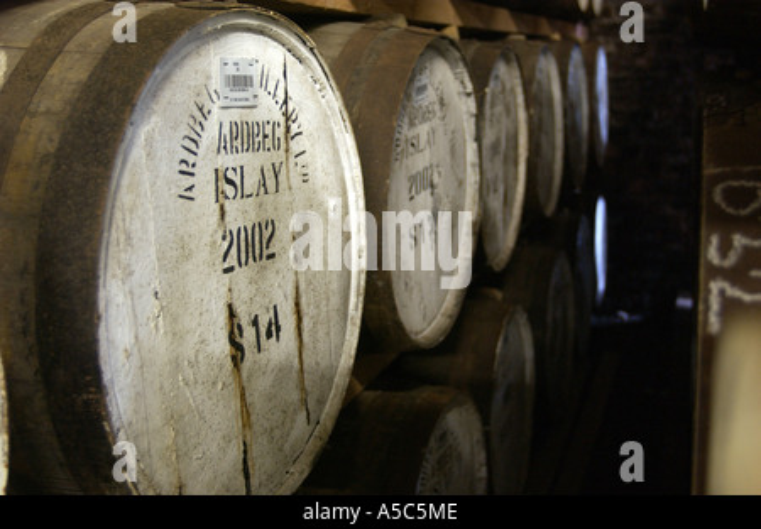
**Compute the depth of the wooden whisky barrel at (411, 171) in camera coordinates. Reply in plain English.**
Around 6.2 feet.

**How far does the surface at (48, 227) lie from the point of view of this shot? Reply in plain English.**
Around 4.1 feet.

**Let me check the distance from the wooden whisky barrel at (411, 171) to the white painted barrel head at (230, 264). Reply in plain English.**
Close to 1.7 feet.

